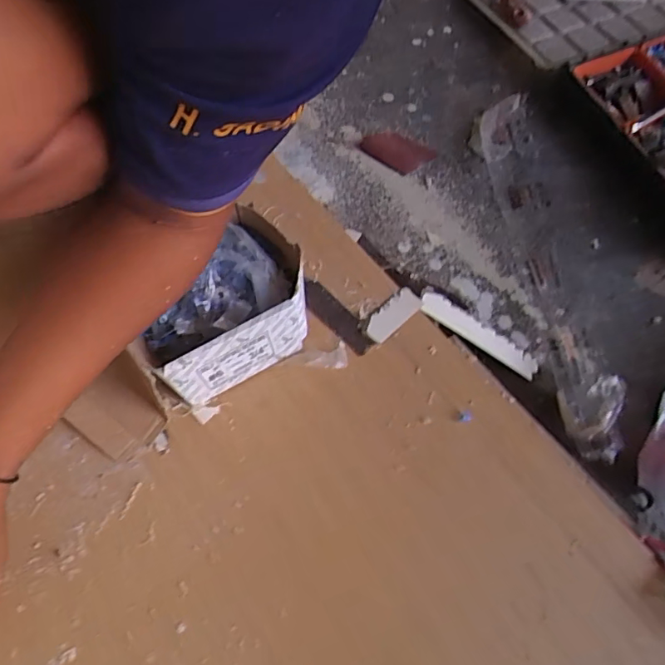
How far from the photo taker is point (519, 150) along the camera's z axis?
2.271 ft

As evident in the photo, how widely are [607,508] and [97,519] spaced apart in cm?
43.8

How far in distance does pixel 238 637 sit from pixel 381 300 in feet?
1.04

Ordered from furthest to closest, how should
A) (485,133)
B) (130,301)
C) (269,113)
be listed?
(485,133) > (130,301) > (269,113)

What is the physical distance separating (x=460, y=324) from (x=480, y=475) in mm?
157

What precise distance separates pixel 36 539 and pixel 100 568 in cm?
6.2

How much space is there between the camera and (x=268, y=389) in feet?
1.60

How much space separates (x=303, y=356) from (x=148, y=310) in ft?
0.57

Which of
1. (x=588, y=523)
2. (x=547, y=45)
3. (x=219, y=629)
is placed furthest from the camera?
(x=547, y=45)

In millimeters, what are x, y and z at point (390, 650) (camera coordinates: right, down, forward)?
(45, 249, 407)

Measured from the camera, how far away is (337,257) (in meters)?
0.55

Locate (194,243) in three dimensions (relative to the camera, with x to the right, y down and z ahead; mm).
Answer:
(-92, -59, 346)

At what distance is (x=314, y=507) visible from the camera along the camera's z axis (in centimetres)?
44.4

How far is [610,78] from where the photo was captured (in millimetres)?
720

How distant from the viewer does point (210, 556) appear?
426 mm

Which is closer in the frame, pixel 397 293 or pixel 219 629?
pixel 219 629

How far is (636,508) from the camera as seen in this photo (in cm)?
48.4

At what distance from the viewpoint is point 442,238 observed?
0.64m

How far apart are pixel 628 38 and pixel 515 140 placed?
0.835 ft

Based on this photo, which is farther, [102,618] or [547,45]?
[547,45]

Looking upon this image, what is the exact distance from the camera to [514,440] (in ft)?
1.57

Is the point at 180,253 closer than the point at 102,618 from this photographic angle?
Yes

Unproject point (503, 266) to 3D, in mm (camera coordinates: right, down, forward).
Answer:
(207, -80, 630)
